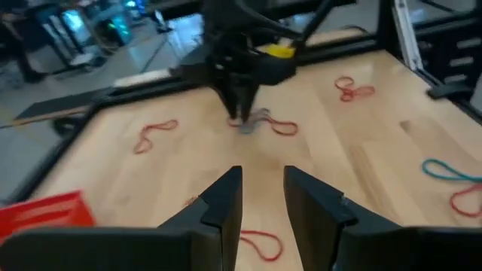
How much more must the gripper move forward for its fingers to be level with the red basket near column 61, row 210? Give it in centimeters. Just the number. 18.5
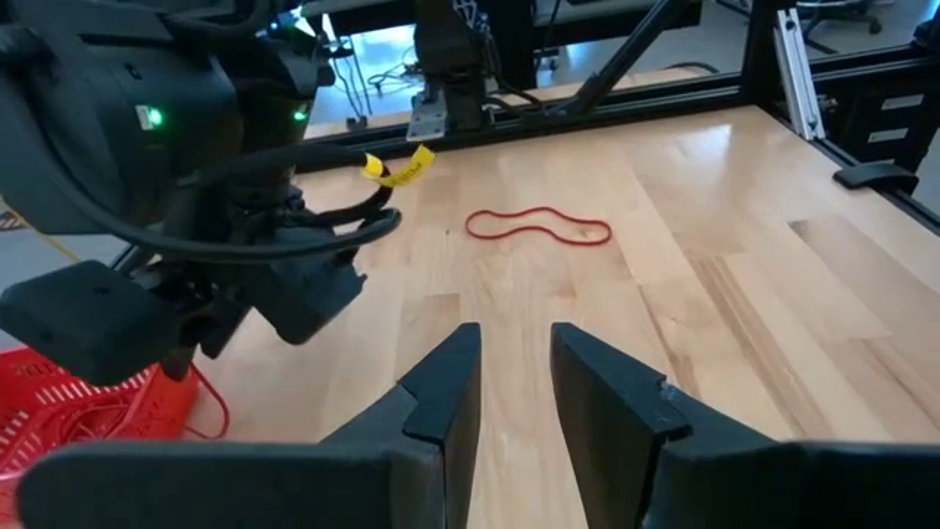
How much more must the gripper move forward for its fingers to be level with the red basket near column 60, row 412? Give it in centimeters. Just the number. 19.5
